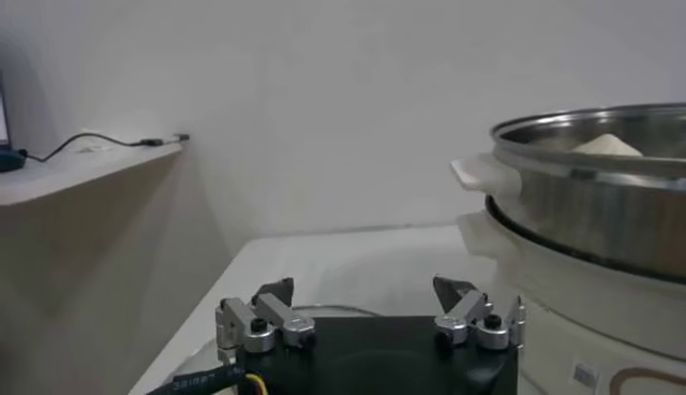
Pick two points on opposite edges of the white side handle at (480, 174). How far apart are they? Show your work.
True size ≈ 5.3 cm
Endpoints: (456, 174), (519, 174)
Size in the image = 519 - 456 = 63 px
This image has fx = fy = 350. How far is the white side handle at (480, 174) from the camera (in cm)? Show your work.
Distance = focal length × true size / size in the image = 350 × 5.3 / 63 = 29.4 cm
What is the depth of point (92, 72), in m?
0.695
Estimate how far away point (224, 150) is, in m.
0.711
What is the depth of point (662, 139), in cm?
39.3
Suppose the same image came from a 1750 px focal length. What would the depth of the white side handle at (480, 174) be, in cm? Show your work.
Distance = focal length × true size / size in the image = 1750 × 5.3 / 63 = 147.2 cm
